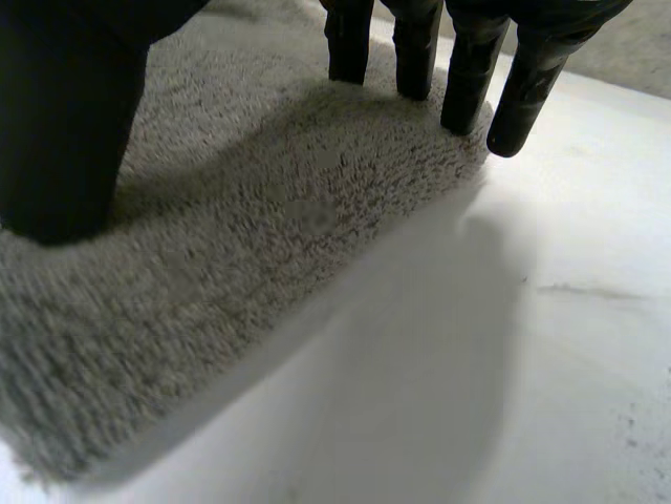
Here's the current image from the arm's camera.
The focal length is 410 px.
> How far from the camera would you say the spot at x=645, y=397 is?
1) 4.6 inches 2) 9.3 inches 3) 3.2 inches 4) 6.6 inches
1
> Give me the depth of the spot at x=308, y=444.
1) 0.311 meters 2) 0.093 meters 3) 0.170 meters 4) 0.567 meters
2
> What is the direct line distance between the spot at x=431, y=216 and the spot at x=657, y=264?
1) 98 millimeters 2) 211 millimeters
1
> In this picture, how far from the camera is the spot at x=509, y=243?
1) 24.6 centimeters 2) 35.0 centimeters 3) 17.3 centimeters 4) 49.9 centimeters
3
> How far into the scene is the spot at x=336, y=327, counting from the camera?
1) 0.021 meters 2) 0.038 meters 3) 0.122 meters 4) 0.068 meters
3
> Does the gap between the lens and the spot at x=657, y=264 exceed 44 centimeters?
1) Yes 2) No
2
